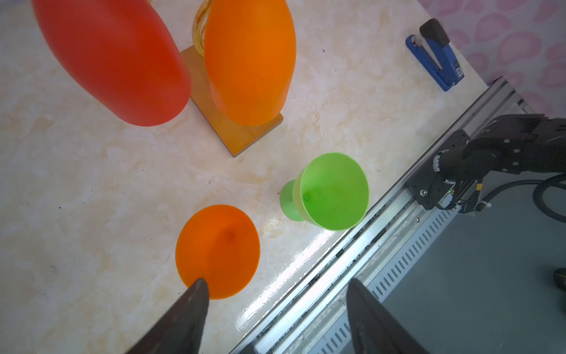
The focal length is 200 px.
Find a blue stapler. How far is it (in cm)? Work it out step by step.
Pixel: (449, 74)
Edge pixels: (419, 30), (460, 80)
Size in pixels = sqrt((460 - 419)^2 + (80 - 30)^2) = 65 px
Real size ≈ 14.0 cm
Depth = focal length * real size / size in pixels = 200 * 14.0 / 65 = 43.1 cm
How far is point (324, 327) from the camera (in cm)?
35.2
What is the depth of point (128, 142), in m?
0.358
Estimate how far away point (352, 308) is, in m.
0.087
